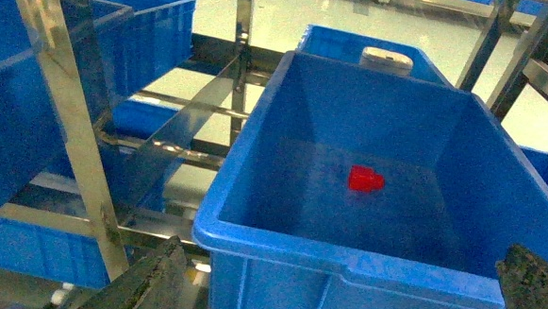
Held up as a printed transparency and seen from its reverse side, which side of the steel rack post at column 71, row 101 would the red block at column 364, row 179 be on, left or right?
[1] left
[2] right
[1] left
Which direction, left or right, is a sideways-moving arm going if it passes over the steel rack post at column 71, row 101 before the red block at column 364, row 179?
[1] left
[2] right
[2] right
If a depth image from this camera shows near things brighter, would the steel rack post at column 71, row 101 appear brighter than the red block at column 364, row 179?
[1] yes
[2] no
[1] yes
